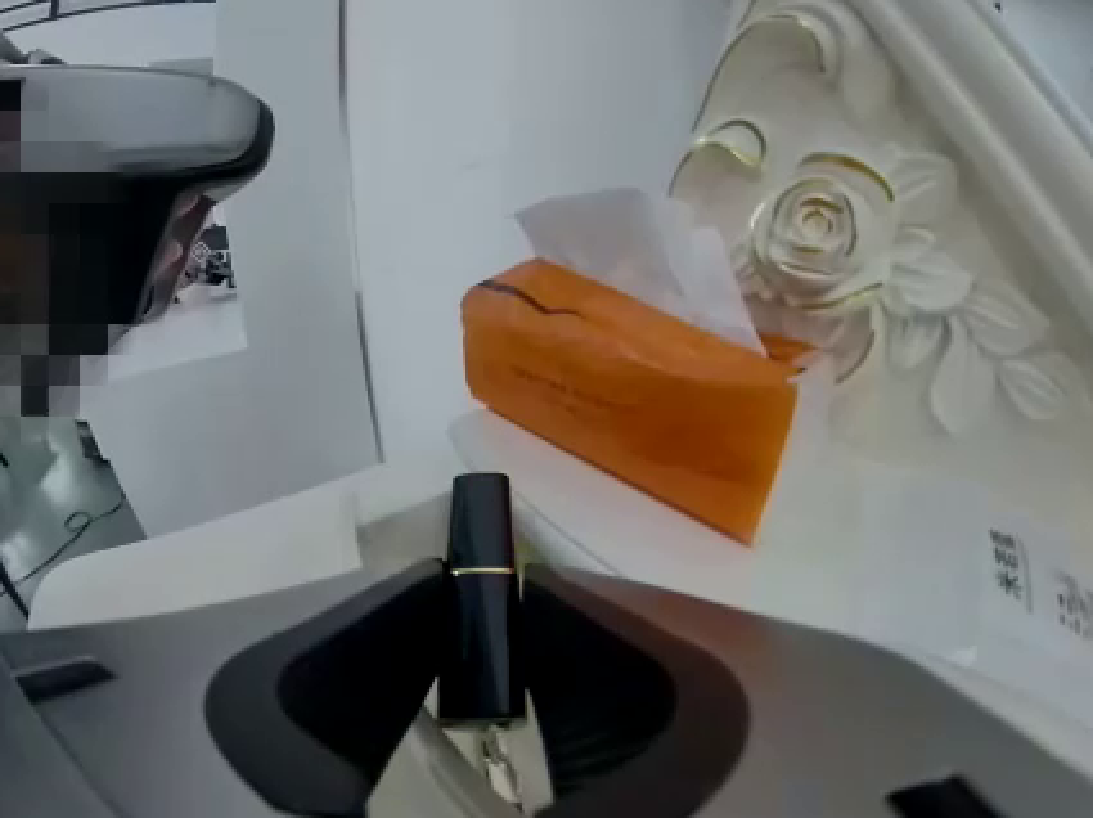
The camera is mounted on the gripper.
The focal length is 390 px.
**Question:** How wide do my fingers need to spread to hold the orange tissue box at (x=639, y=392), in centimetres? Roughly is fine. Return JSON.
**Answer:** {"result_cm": 7}

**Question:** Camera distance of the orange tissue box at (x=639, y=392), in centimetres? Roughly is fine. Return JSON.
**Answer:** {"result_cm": 13}

